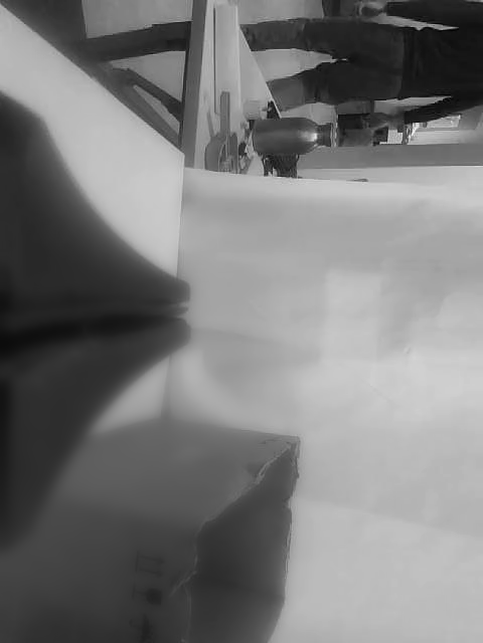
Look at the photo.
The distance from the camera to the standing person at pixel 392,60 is 191.5 centimeters.
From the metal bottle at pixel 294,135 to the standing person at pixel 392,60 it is 115.6 centimeters.
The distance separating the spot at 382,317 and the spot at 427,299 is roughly 5.9 centimeters.
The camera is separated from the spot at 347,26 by 196.4 centimeters.
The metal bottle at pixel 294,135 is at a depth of 103.0 centimeters.
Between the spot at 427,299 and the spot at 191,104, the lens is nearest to the spot at 427,299.
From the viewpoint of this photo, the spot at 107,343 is 8.2 centimeters away.
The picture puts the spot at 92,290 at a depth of 7.4 centimeters.
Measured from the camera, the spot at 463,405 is 60.0 centimeters away.
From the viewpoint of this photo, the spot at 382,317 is 62.7 centimeters away.
